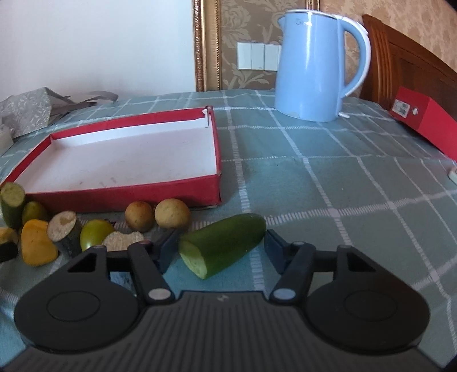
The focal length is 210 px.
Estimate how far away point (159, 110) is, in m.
0.459
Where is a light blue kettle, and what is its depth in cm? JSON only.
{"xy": [311, 89], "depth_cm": 36.6}
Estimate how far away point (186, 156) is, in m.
0.277
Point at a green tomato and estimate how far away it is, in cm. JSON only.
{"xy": [96, 230], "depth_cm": 14.2}
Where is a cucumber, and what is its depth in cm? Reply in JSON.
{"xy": [208, 249], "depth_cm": 11.8}
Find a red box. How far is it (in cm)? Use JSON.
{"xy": [153, 158], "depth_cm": 27.8}
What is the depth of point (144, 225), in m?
0.172
